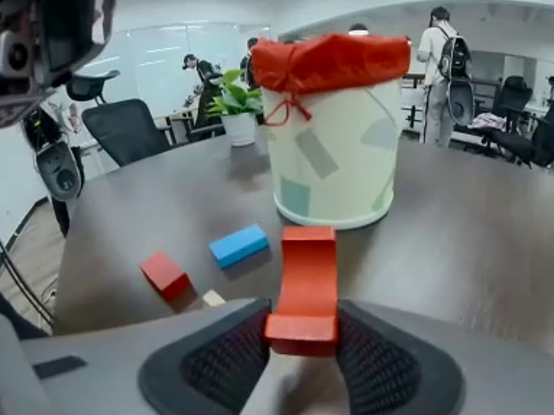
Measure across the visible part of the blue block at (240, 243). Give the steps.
Real size ≈ 6.0 cm
Opposite edges: (214, 257), (263, 233)
Apparent size = √((263 − 214)² + (257 − 233)²) = 55 px
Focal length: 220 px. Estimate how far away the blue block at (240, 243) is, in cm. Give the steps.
Depth = focal length × real size ÷ apparent size = 220 × 6.0 ÷ 55 = 24.0 cm
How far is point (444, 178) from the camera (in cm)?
36.9
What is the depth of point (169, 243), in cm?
25.5
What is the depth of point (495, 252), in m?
0.20
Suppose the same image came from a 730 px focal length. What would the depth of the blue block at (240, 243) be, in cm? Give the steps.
Depth = focal length × real size ÷ apparent size = 730 × 6.0 ÷ 55 = 79.6 cm
